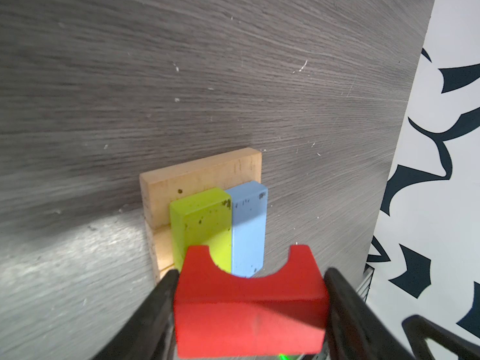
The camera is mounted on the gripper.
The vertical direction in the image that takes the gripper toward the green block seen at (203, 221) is up.
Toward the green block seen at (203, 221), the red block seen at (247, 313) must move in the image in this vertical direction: up.
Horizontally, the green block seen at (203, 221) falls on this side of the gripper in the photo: left
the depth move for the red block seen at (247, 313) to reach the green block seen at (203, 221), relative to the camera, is farther
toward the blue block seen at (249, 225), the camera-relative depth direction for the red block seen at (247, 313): farther
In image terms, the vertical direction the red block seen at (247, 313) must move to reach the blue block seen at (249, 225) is up.
